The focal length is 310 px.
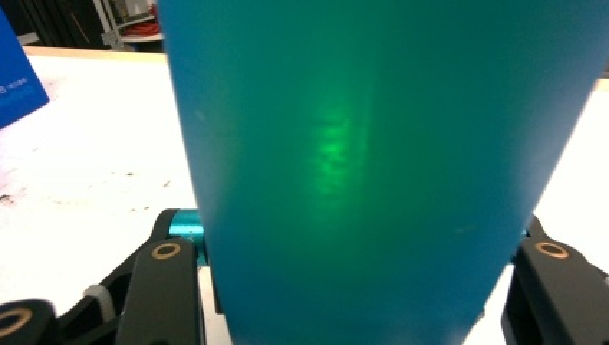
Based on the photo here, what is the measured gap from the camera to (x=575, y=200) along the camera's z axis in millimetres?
190

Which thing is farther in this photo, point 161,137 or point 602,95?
point 602,95

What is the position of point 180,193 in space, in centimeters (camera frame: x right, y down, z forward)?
(-8.2, 1.4, 20.7)

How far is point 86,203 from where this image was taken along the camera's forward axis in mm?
199

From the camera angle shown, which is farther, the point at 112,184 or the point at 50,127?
the point at 50,127

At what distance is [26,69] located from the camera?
285mm

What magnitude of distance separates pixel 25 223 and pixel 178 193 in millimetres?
89

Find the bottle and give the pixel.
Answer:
(372, 157)

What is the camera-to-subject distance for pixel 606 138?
24.4 cm

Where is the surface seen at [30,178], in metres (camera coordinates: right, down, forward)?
(-0.193, 0.005, 0.219)

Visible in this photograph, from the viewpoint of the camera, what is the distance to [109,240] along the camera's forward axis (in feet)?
0.578

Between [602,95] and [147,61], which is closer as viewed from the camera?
[602,95]

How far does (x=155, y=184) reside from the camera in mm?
214

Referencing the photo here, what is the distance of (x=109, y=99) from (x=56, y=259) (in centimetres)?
20.4

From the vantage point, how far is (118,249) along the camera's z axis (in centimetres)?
17.1

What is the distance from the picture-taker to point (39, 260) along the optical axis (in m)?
0.166

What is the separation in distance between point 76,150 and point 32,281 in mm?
123

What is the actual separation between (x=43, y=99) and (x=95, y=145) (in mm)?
113
